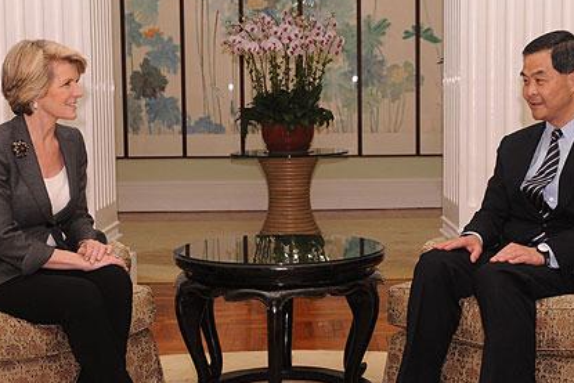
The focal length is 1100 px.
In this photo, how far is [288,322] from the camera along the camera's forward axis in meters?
4.27

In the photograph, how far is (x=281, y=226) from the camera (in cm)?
697

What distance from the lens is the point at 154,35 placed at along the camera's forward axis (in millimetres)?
10329

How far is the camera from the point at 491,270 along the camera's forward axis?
3.28 m

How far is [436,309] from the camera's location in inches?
133

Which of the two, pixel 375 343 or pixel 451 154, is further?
pixel 451 154

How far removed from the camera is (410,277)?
6431 mm

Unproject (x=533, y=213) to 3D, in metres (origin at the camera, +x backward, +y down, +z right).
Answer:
(-3.57, 0.07, 0.80)

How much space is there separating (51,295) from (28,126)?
0.60 m

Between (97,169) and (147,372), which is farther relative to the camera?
(97,169)

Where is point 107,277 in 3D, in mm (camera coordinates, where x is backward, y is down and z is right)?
(-3517, 275, -576)

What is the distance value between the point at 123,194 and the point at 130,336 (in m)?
6.89

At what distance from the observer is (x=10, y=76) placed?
3.56 meters

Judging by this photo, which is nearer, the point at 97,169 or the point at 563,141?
the point at 563,141

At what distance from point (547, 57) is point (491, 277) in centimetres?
73

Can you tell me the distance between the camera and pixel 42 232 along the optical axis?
142 inches

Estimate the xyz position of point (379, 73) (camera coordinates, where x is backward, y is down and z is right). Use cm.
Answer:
(-1037, -110, 87)

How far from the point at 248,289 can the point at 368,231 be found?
16.6 feet

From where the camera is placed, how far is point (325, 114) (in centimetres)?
714

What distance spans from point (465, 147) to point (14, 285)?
9.16ft

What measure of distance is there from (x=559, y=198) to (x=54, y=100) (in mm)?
1646

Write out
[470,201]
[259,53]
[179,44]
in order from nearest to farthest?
[470,201]
[259,53]
[179,44]

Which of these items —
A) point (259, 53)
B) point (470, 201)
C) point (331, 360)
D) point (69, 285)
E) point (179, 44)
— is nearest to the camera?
point (69, 285)
